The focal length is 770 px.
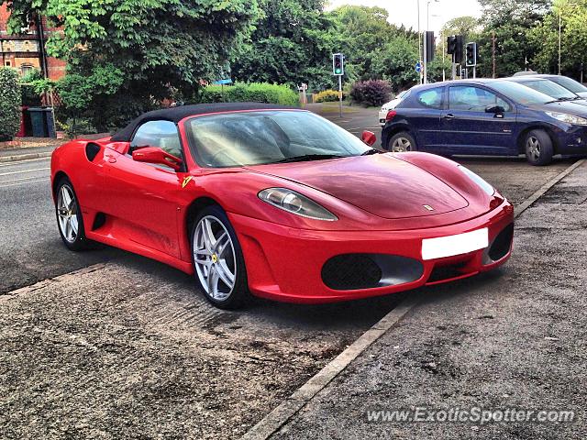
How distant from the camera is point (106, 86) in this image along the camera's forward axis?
27.2 meters

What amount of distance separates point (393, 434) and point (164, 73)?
89.2 ft

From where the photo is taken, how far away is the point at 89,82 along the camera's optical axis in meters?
27.0

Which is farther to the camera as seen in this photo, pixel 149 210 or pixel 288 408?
pixel 149 210

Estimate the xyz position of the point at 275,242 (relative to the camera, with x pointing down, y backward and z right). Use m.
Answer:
(0.12, -4.27, -0.10)

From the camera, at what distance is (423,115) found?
42.5 feet

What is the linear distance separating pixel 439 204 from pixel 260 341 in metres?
1.38

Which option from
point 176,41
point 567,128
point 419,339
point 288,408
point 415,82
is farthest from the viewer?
point 415,82

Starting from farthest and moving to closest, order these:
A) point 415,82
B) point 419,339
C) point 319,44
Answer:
point 415,82
point 319,44
point 419,339

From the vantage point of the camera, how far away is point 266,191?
4480mm

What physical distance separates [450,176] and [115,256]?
117 inches

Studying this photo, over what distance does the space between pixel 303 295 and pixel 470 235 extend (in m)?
1.06

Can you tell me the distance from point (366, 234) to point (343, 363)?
851mm

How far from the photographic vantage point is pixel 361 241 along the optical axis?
165 inches

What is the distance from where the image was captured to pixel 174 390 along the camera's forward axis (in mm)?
3504

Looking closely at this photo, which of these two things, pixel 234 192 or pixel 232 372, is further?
pixel 234 192

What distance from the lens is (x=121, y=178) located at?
5.72 meters

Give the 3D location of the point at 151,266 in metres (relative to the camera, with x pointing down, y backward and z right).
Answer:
(0.37, -6.08, -1.12)

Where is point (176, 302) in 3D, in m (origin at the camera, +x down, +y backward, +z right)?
(0.53, -5.02, -0.76)

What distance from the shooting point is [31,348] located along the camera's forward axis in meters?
4.21

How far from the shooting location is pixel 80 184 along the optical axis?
634cm

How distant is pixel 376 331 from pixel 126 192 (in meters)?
2.42

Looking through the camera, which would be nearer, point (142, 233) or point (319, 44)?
point (142, 233)
